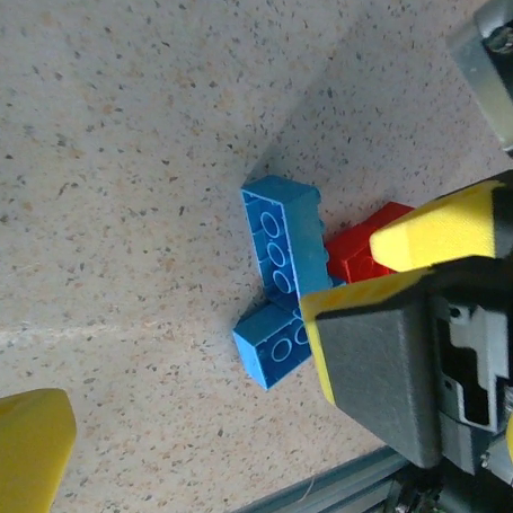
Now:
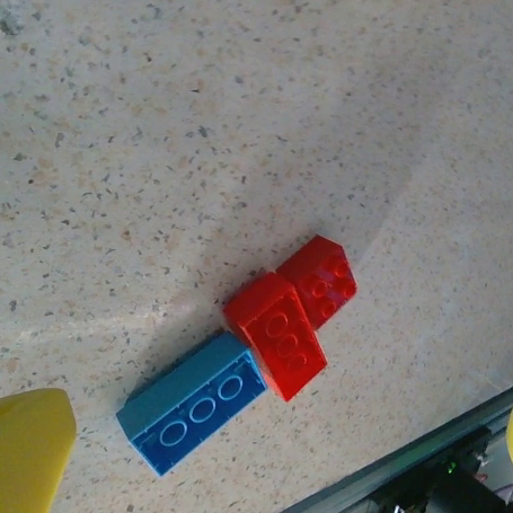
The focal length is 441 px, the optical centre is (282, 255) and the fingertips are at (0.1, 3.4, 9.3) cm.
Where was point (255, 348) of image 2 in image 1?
[349, 283]
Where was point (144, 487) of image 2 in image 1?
[234, 414]
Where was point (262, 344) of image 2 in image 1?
[354, 278]
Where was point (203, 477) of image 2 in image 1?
[277, 416]
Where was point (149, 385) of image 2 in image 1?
[257, 310]
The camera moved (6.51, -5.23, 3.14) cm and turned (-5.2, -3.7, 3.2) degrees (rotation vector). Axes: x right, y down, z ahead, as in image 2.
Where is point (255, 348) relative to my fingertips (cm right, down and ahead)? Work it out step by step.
Match in image 1: (349, 283)
Lens distortion: small
With the camera's turn undone = (349, 283) rotated by (5.2, 3.7, -3.2) degrees = (379, 238)
Shift in x = 379 − 255 = 124 px
Pixels from centre = 379 − 282 = 97 px
Depth = (focal length × move right − pixels from centre × move ahead) / shift = (441 × 6.51 − 97 × 3.14) / 124 = (2870.91 − 304.58) / 124 = 2566.33 / 124 = 20.7 cm
Right of the camera = (x − centre x) × depth / focal length = (255 − 282) × 20.7 / 441 = -1.3 cm
Down from the camera = (y − centre y) × depth / focal length = (348 − 255) × 20.7 / 441 = 4.4 cm
Offset = (right, down, depth) − fingertips = (-1.3, 4.4, 20.7) − (0.1, 3.4, 9.3) = (-1.4, 1.0, 11.4) cm
Is that point where the fingertips would close? no
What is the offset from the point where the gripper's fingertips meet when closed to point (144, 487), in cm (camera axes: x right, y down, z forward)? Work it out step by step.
Match in image 1: (234, 414)
Lens distortion: small
With the camera's turn undone = (234, 414) rotated by (5.2, 3.7, -3.2) degrees = (271, 371)
Shift in x = 271 − 144 = 127 px
Pixels from centre = 271 − 282 = -11 px
Depth = (focal length × move right − pixels from centre × move ahead) / shift = (441 × 6.51 − (-11) × 3.14) / 127 = (2870.91 − (-34.54)) / 127 = 2905.45 / 127 = 22.9 cm
Right of the camera ≈ -7.2 cm
Down from the camera ≈ 12.3 cm
Offset = (right, down, depth) − fingertips = (-7.2, 12.3, 22.9) − (0.1, 3.4, 9.3) = (-7.3, 8.9, 13.6) cm
Is that point where the fingertips would close? no
